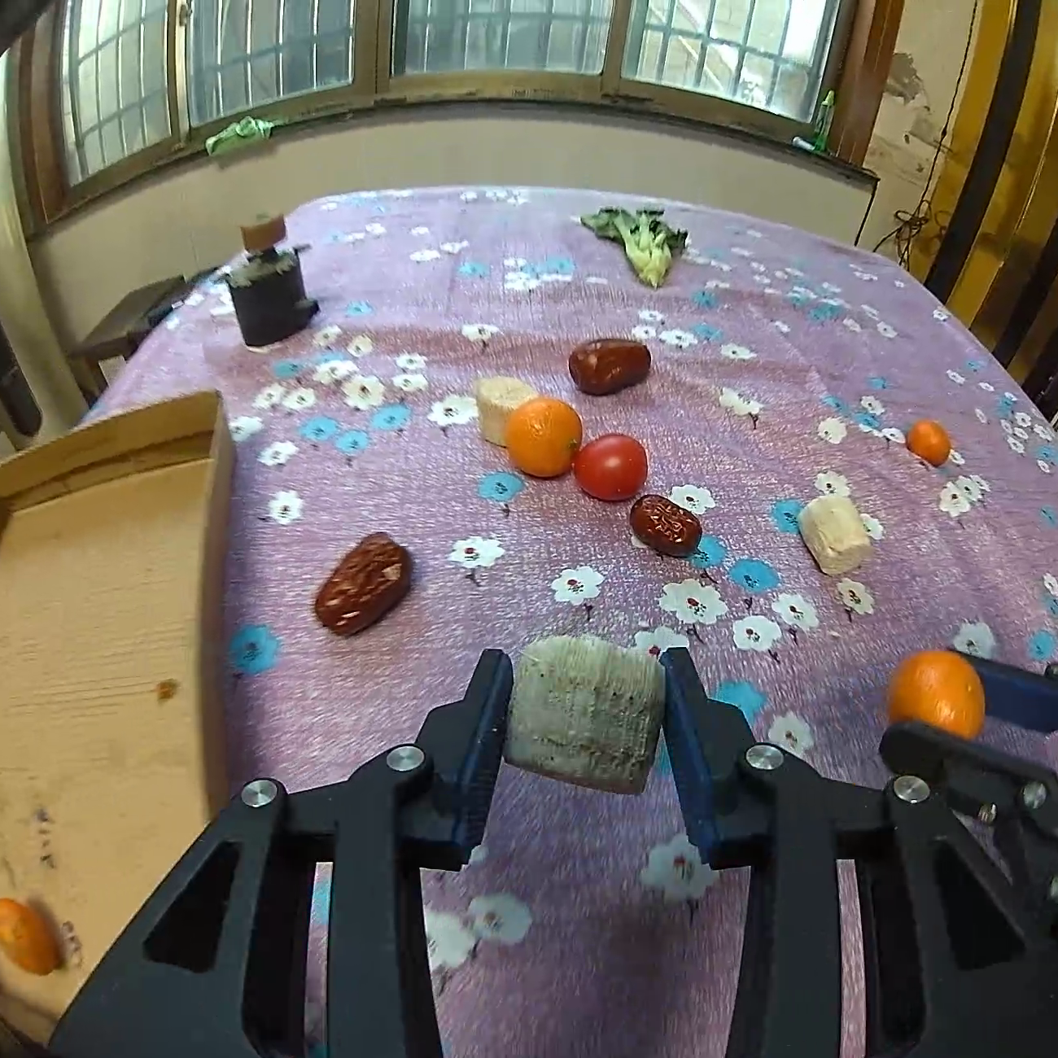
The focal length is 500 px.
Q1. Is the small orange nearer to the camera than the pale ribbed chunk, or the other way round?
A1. the pale ribbed chunk

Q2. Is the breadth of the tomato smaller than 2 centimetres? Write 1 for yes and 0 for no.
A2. 0

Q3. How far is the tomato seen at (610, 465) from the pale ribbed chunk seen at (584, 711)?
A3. approx. 13.6 centimetres

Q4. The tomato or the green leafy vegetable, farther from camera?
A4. the green leafy vegetable

